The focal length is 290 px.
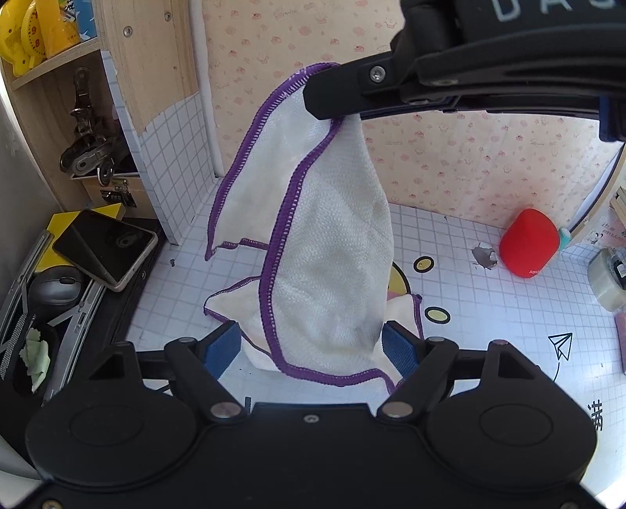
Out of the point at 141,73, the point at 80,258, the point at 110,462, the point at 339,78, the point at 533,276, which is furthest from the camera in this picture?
the point at 533,276

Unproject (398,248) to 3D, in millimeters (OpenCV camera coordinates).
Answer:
(113, -11, 360)

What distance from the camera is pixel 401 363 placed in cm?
10.9

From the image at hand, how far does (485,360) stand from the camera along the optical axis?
0.250 ft

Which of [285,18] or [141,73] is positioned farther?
[285,18]

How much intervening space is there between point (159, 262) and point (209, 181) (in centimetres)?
14.5

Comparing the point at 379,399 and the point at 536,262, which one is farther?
the point at 536,262

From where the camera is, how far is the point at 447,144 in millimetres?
311

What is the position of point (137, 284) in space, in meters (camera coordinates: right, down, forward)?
(-0.191, 0.031, 0.280)

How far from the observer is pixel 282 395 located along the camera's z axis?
0.806 ft

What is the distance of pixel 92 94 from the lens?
0.846 ft

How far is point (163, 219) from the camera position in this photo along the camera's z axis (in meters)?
0.304

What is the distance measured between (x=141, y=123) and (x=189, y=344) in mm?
230

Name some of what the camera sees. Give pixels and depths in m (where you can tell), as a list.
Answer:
- gridded mat (488, 313): 0.307 m
- towel (333, 250)
- yellow clock (23, 35)
- phone (105, 248): 0.261 m

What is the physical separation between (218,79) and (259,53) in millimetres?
66

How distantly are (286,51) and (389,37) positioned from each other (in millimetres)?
108

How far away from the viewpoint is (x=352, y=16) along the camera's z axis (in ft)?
0.682

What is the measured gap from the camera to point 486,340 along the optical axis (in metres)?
0.285
